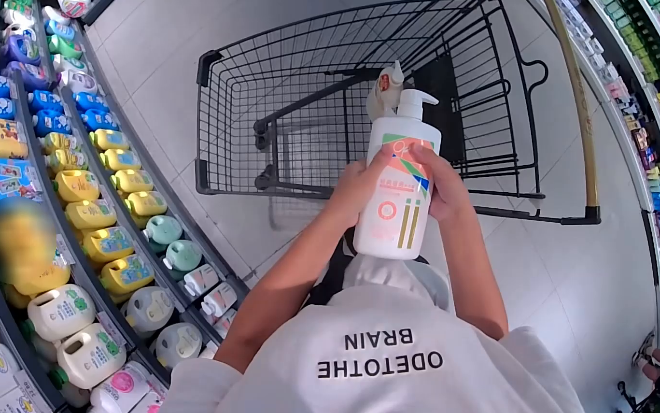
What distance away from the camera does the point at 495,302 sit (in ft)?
1.17

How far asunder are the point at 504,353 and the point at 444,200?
22.6 cm

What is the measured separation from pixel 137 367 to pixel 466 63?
1.08 meters

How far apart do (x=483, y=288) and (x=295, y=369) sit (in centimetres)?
28.4

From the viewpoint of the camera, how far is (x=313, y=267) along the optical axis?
38.3 centimetres

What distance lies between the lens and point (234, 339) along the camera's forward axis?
338 millimetres

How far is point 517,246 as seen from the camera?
1.37 m

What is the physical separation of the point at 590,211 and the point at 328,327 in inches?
19.23

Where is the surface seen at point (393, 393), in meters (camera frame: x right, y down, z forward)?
(0.047, 0.138, 0.183)

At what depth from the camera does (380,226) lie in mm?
393

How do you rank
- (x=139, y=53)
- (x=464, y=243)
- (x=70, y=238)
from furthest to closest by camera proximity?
(x=139, y=53) > (x=70, y=238) > (x=464, y=243)

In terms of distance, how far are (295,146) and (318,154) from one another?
77 mm

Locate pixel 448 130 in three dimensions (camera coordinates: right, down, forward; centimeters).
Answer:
(28.0, -17.9, 64.5)

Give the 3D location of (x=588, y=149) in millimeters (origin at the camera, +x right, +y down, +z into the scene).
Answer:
(458, -101, 367)

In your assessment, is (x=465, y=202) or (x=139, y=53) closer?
(x=465, y=202)

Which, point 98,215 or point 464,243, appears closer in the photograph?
point 464,243

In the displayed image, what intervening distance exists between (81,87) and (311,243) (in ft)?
5.13

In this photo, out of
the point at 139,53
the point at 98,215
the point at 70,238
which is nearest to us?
the point at 70,238

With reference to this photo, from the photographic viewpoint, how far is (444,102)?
25.33 inches

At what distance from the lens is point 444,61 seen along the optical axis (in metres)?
0.62

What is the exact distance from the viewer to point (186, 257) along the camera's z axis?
1090mm

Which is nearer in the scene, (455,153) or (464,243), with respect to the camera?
(464,243)

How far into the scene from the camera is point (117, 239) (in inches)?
32.66
